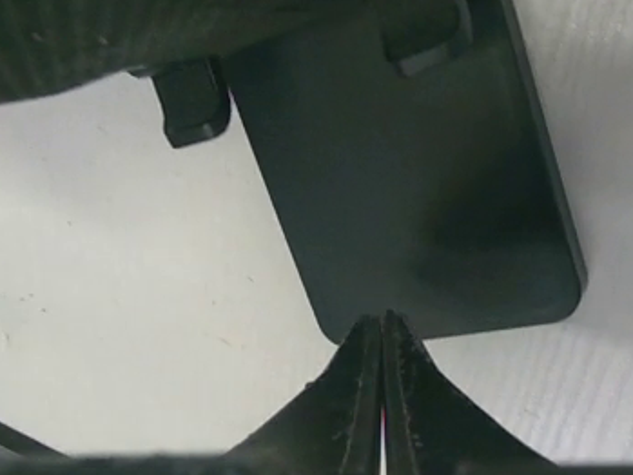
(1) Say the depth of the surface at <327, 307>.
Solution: Approx. 18.4 cm.
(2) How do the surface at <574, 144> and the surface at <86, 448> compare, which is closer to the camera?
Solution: The surface at <574, 144>.
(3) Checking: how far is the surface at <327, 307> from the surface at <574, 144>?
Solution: Approx. 7.5 cm.
